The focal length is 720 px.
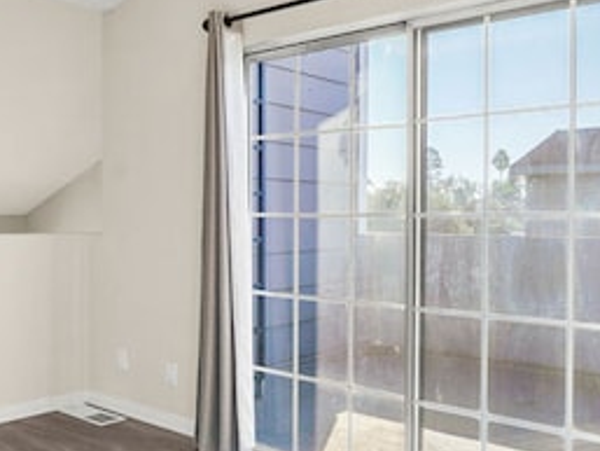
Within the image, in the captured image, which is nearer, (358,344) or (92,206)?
(358,344)

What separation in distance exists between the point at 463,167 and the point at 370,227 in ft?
1.57

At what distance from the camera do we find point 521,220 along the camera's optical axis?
2.99 meters

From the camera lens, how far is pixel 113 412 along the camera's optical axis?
4.18 metres

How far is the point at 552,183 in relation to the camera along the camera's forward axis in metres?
2.92

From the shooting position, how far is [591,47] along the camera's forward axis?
284 cm

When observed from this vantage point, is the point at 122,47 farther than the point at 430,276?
Yes

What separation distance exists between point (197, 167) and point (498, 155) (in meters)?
1.47

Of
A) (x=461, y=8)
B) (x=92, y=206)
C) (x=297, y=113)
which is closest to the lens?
(x=461, y=8)

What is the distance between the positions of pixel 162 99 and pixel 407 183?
1.46 m

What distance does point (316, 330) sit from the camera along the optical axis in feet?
11.5

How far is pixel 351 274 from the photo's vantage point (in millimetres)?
3392

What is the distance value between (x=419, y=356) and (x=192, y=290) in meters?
1.22

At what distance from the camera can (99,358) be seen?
432 centimetres

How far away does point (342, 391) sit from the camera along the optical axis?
344 cm

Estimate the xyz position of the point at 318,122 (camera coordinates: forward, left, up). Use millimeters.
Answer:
(3508, -65, 486)

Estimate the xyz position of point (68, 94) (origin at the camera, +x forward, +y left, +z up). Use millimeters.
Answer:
(4019, 1346, 765)

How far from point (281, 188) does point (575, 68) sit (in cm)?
136

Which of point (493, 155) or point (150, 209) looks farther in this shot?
point (150, 209)

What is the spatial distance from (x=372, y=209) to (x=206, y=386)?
1176mm

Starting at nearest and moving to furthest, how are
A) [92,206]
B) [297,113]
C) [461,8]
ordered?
[461,8], [297,113], [92,206]

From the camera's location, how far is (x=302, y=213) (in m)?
3.55

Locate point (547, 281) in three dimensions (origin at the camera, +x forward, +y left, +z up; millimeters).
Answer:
(2942, -877, -207)
